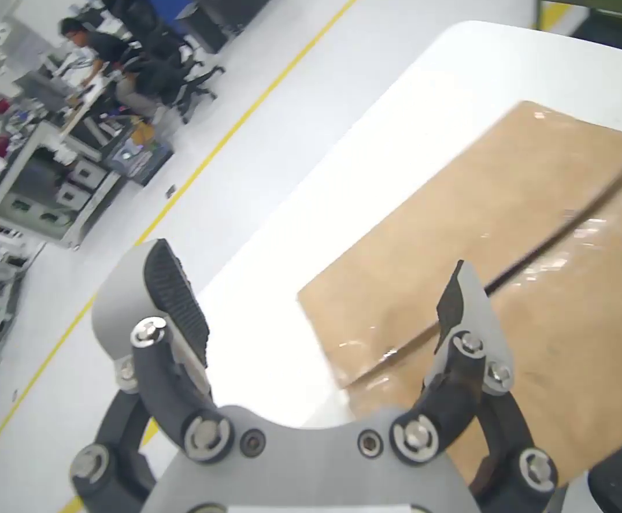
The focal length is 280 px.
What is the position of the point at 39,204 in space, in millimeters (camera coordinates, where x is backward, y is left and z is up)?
(-2539, 2641, 496)

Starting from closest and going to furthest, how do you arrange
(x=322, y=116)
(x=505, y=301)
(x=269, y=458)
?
(x=269, y=458) → (x=505, y=301) → (x=322, y=116)

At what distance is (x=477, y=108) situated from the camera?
1.466ft

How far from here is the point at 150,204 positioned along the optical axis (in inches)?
92.28

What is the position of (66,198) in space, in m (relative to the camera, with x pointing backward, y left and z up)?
(-2.578, 2.377, 0.561)

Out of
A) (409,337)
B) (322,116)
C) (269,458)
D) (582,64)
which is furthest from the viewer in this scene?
(322,116)

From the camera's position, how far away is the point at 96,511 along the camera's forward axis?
0.185 ft

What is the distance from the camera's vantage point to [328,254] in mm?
510

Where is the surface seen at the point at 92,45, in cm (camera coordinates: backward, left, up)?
(-226.7, 197.6, 189.0)

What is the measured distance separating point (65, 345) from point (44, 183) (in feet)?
5.326

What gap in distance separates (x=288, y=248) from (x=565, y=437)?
0.470m

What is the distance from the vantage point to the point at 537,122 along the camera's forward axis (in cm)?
23.0

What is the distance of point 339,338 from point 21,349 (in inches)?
168.11

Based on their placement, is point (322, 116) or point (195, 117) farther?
point (195, 117)

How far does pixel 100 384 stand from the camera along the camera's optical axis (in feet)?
5.990

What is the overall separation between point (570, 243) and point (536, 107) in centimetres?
13.8

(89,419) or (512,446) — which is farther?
(89,419)

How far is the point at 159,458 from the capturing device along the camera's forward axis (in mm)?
1342

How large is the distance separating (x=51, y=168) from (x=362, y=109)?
3184 mm

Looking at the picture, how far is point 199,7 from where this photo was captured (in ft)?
8.533

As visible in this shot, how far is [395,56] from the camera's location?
1.459 m

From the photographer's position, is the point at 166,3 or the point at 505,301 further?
the point at 166,3

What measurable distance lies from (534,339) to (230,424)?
21.7 centimetres
